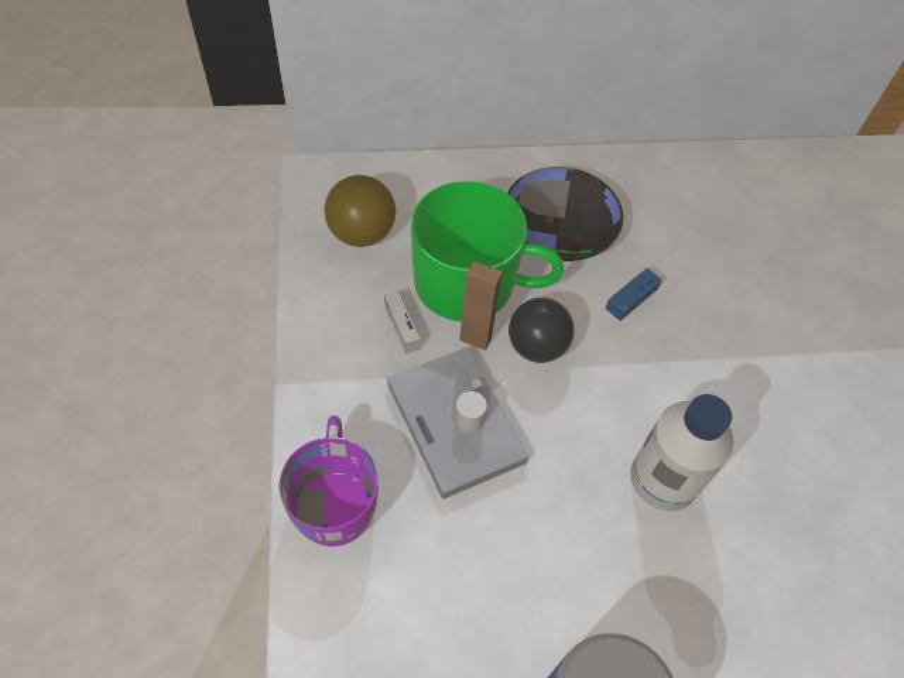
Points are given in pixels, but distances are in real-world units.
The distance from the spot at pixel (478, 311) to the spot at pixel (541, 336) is 5.7 centimeters.
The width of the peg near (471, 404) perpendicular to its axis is 2.4 centimeters.
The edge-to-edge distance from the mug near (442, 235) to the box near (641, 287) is 5.1 centimeters.
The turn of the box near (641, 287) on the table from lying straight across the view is 43 degrees.
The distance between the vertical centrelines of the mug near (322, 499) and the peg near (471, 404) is 12.9 centimeters.
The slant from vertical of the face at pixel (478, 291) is 0 degrees.
